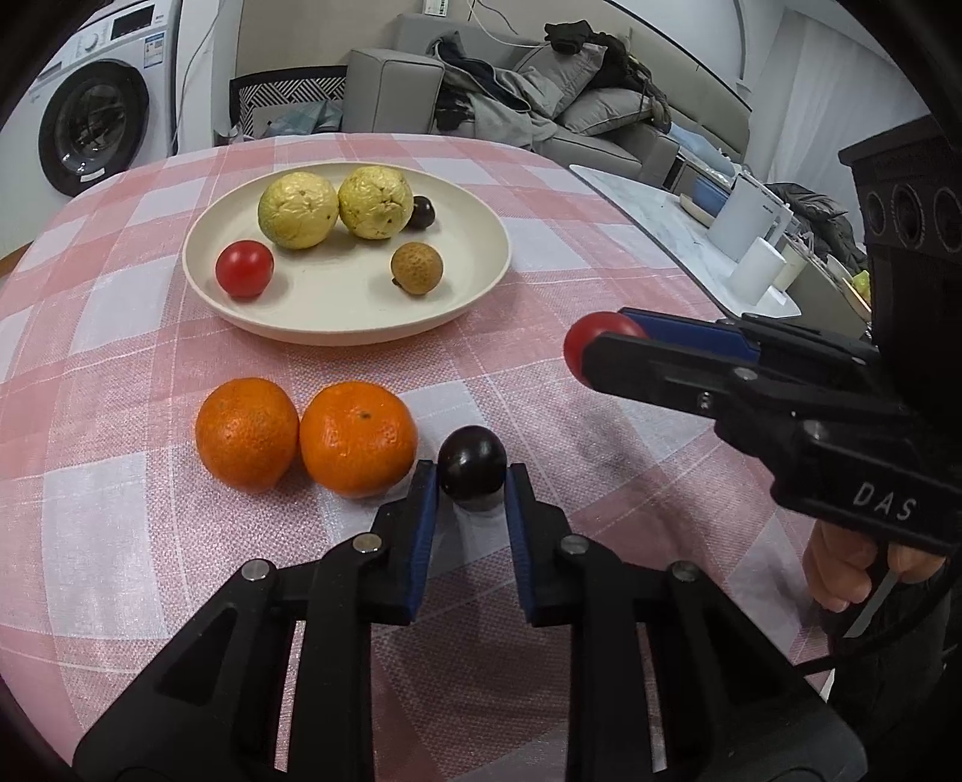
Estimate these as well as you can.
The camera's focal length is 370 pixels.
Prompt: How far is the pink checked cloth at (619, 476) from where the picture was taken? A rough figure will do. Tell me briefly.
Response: It's about 6 in away.

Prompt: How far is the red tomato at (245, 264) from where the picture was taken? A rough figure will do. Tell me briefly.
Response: It's about 6 in away.

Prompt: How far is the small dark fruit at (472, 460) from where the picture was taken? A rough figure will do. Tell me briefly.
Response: It's about 5 in away.

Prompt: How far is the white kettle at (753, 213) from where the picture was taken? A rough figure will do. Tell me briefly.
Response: It's about 26 in away.

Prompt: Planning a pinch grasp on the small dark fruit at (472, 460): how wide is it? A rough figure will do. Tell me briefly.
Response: Something like 1 in.

